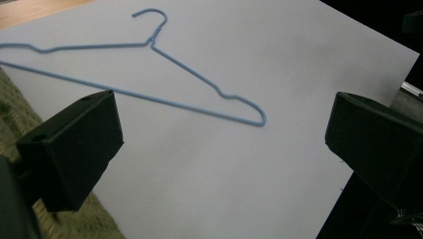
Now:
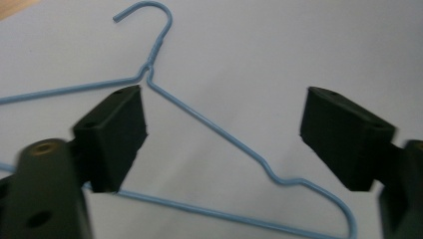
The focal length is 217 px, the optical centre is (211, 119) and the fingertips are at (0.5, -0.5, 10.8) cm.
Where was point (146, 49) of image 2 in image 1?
[151, 31]
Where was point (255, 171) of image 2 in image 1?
[211, 90]
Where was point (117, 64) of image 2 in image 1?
[133, 36]
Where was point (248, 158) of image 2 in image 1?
[207, 85]
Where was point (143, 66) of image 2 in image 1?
[149, 38]
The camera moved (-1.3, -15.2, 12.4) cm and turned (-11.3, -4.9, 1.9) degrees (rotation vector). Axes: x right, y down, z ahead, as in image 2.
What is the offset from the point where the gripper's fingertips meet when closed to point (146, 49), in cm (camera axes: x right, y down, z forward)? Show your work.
Same point in image 1: (151, 31)
Lens distortion: small
Without the rotation = (151, 31) rotated by (11.3, 4.9, -1.9) degrees = (161, -19)
Shift in y = -19 - 49 = -68 px
Pixels from centre = -19 - 119 = -138 px
Depth = (focal length * move down - pixels from centre * move ahead) / shift = (217 * (-15.2) - (-138) * 12.4) / (-68) = (-3298.4 - (-1711.2)) / (-68) = -1587.2 / (-68) = 23.3 cm
Right of the camera = (x - centre x) * depth / focal length = (146 - 211) * 23.3 / 217 = -7.0 cm
Down from the camera = (y - centre y) * depth / focal length = (49 - 119) * 23.3 / 217 = -7.5 cm
From the fingertips = (right, down, depth) - fingertips = (-7.0, -7.5, 23.3) - (0.5, -0.5, 10.8) = (-7.5, -7.0, 12.5) cm
If I closed now, would that point be between the fingertips? no
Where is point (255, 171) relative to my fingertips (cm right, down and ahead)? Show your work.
Same point in image 1: (211, 90)
Lens distortion: small
Without the rotation = (211, 90) rotated by (11.3, 4.9, -1.9) degrees = (228, 44)
Shift in y = 44 - 171 = -127 px
Pixels from centre = 44 - 119 = -75 px
Depth = (focal length * move down - pixels from centre * move ahead) / shift = (217 * (-15.2) - (-75) * 12.4) / (-127) = (-3298.4 - (-930)) / (-127) = -2368.4 / (-127) = 18.6 cm
Right of the camera = (x - centre x) * depth / focal length = (255 - 211) * 18.6 / 217 = 3.8 cm
Down from the camera = (y - centre y) * depth / focal length = (171 - 119) * 18.6 / 217 = 4.5 cm
From the fingertips = (right, down, depth) - fingertips = (3.8, 4.5, 18.6) - (0.5, -0.5, 10.8) = (3.3, 5.0, 7.8) cm
If I closed now, would that point be between the fingertips? no
